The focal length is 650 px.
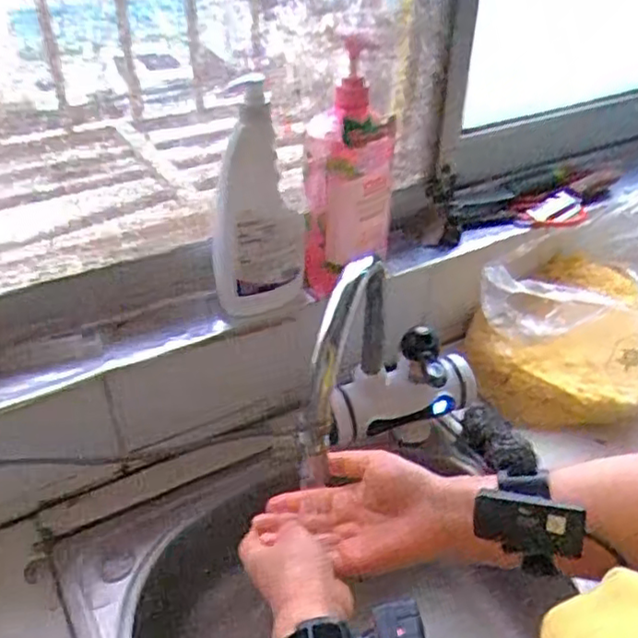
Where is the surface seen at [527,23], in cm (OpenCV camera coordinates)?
(25.6, -36.2, 79.9)

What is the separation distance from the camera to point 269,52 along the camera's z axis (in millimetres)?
605

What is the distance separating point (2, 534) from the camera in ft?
2.109

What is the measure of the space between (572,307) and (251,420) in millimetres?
379

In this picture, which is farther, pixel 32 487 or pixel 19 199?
pixel 19 199

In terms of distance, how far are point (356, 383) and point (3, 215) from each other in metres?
0.556

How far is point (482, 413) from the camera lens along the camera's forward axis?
757 millimetres

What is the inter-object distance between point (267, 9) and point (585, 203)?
53.5cm

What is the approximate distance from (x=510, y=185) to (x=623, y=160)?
201mm

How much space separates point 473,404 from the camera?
2.493ft

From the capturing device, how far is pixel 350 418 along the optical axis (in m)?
0.670

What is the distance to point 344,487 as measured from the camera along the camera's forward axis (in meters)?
0.548

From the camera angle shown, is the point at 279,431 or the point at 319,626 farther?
the point at 279,431

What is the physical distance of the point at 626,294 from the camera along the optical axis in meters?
0.856

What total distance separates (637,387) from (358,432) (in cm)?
31.5

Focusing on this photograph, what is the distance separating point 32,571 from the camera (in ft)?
2.024

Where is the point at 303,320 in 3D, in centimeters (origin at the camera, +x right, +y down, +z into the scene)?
(-1.7, 0.2, 71.7)

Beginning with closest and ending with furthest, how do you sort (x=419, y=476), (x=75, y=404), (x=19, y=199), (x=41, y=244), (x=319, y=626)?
1. (x=319, y=626)
2. (x=419, y=476)
3. (x=75, y=404)
4. (x=41, y=244)
5. (x=19, y=199)

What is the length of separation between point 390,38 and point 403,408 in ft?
1.263

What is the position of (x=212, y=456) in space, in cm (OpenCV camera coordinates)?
(-11.7, 15.2, 72.0)

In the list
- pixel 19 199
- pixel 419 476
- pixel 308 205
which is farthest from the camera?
pixel 19 199

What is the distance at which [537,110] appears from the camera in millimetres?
909

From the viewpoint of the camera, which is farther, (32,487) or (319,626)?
(32,487)
